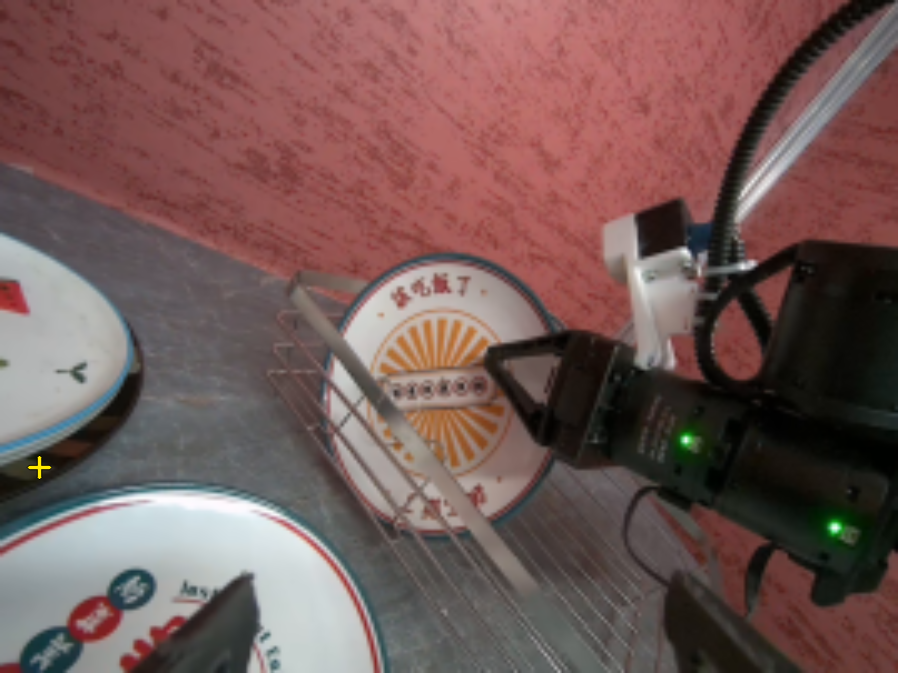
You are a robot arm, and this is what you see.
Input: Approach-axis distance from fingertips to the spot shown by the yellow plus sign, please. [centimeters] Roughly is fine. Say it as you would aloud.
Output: Ten centimetres
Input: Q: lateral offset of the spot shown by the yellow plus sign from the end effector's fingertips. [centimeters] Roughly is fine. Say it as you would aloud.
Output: Left twenty centimetres
